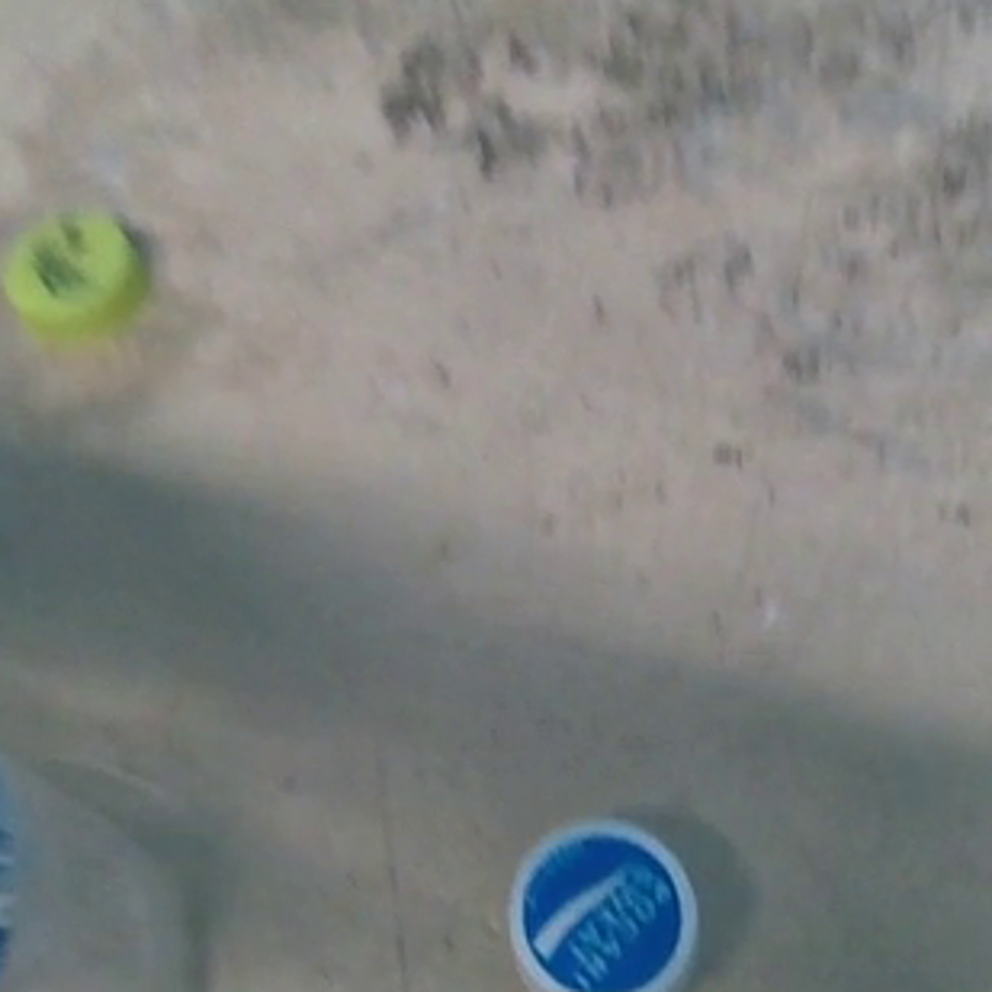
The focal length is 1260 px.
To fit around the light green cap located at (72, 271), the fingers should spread 0.031 m.
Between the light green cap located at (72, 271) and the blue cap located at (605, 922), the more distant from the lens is the light green cap.
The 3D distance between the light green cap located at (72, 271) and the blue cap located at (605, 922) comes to 0.180 m.
